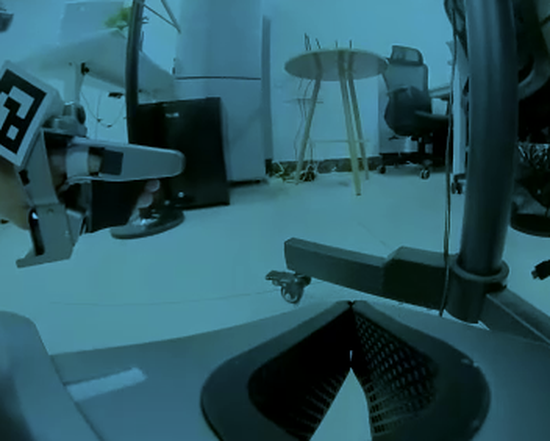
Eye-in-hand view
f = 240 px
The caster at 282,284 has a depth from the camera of forty-one centimetres.
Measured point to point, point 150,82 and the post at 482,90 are one hundred sixty-six centimetres apart.
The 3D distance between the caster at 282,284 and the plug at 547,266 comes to thirty-nine centimetres.
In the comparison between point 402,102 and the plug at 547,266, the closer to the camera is the plug at 547,266.
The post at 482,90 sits fourteen centimetres from the camera.
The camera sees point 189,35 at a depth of one hundred nineteen centimetres.
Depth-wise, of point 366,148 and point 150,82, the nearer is point 150,82.
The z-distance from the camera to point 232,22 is one hundred nineteen centimetres.
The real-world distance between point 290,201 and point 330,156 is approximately ninety centimetres.
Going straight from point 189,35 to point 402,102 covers one hundred fifty-two centimetres.
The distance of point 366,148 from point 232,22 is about one hundred thirty-nine centimetres.
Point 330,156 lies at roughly one hundred eighty-two centimetres from the camera.
